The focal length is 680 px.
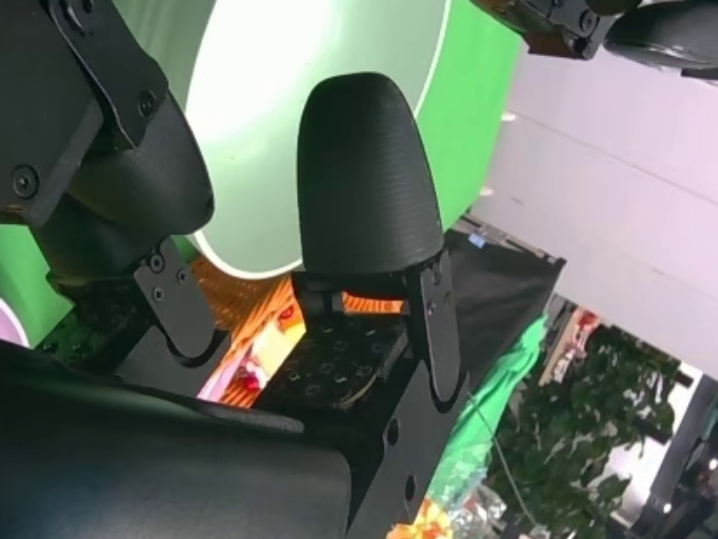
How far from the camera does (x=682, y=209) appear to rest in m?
2.33

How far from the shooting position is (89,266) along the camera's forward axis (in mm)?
111

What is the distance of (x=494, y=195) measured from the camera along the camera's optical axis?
9.075ft

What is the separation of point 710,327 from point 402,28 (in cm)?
244.1

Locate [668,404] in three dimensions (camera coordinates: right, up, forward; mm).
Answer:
(1866, -815, 4023)

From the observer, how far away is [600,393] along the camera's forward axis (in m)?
4.00

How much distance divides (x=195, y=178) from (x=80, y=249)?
0.077ft

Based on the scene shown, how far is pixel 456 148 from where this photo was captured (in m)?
0.75

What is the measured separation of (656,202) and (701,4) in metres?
2.34

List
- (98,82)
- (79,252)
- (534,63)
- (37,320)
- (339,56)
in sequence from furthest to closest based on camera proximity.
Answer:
(534,63) → (339,56) → (37,320) → (79,252) → (98,82)

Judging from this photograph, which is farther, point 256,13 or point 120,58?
point 256,13

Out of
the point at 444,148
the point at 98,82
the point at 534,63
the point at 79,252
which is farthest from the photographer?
the point at 534,63

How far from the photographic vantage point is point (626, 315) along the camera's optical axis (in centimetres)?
265.7

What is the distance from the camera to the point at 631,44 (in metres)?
0.23

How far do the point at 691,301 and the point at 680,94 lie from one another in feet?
2.50

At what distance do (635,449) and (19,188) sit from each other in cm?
437.9

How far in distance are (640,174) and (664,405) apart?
2.20 metres

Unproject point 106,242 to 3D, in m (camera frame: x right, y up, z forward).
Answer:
(-0.040, 0.004, 0.107)

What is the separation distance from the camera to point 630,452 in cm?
397.0

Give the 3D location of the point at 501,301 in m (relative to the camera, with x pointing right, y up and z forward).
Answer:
(0.262, -0.060, 1.246)

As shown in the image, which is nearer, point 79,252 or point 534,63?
point 79,252

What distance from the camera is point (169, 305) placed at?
0.11 metres

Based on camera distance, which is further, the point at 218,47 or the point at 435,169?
the point at 435,169
